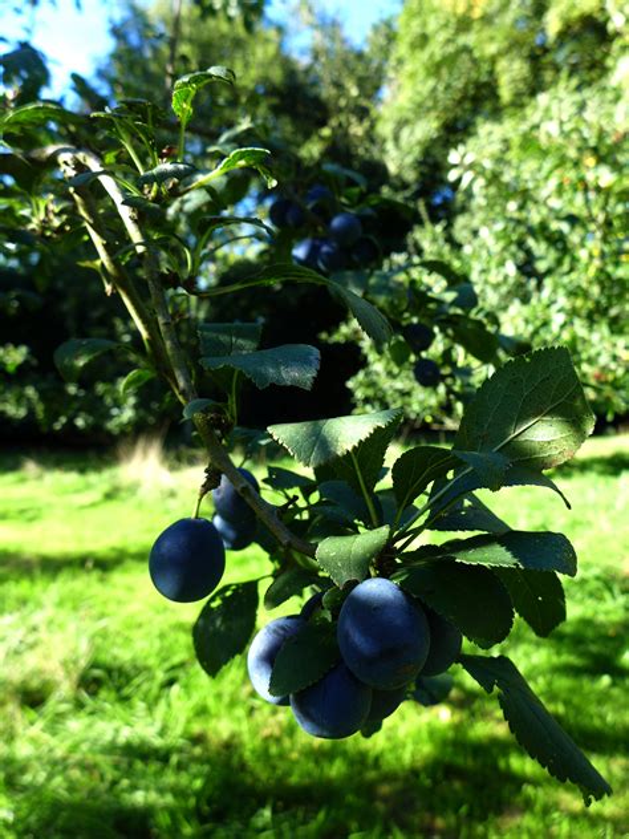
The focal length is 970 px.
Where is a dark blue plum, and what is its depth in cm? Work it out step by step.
Position in the image: (382, 635)
Edges: (368, 580), (397, 686)
Span in the image = sqrt((397 - 368)**2 + (686 - 580)**2) = 110 px
Real span ~ 3.2 cm
Distance from the camera = focal length * real span / span in the image = 970 * 3.2 / 110 = 28.2 cm
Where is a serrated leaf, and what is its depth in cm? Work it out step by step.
Position in the image: (512, 551)
Edges: (429, 546), (575, 554)
Span in the image = sqrt((575 - 429)**2 + (554 - 546)**2) = 146 px
Real span ~ 4.2 cm
Distance from the camera = focal length * real span / span in the image = 970 * 4.2 / 146 = 27.9 cm
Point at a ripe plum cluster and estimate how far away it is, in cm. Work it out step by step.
Position in the image: (364, 657)
Edges: (260, 694), (451, 625)
Span in the image = sqrt((451 - 260)**2 + (694 - 625)**2) = 203 px
Real span ~ 6.1 cm
Distance from the camera = focal length * real span / span in the image = 970 * 6.1 / 203 = 29.1 cm
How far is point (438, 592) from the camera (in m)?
0.287
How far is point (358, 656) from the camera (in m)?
0.281
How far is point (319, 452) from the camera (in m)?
0.273
